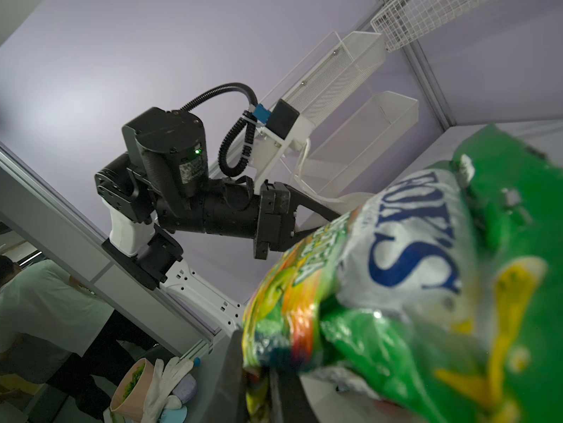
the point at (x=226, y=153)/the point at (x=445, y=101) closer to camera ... point at (x=226, y=153)
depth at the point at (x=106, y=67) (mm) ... 547
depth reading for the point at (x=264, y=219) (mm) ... 230
